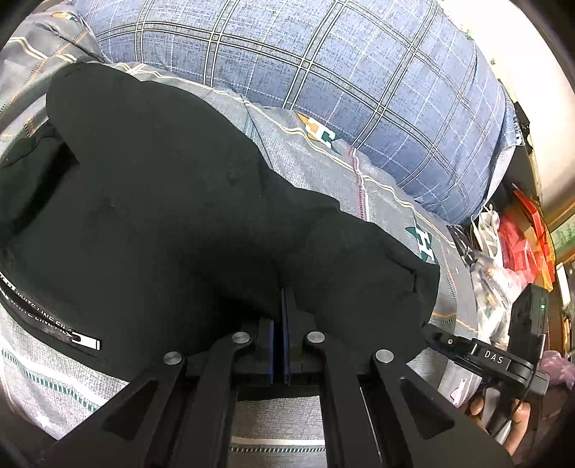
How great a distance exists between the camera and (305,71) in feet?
0.94

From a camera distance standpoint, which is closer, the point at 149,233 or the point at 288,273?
the point at 149,233

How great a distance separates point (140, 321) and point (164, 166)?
0.08m

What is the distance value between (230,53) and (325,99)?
181 millimetres

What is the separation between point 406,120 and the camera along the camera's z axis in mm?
329

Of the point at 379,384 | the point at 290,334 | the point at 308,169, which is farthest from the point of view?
the point at 308,169

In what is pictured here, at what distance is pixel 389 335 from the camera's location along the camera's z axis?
0.15 m

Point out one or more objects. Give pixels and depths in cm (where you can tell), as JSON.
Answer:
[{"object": "white-lettered zipper", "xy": [54, 320]}, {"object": "big blue plaid pillow", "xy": [359, 90], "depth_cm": 30.4}, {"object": "grey patterned bedspread", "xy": [381, 194], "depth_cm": 31.9}]

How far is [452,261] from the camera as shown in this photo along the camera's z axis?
363 millimetres

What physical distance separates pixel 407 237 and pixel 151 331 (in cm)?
32.9

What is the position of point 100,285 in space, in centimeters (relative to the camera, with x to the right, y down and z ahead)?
(-9.1, 2.5, 8.5)

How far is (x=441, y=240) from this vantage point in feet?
1.24

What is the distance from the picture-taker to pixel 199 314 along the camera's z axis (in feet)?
0.34

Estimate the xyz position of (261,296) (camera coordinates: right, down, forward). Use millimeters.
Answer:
(-8, 30, 108)

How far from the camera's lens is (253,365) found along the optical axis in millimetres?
69

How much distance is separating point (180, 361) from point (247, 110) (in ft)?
1.02

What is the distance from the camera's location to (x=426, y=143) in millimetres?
353
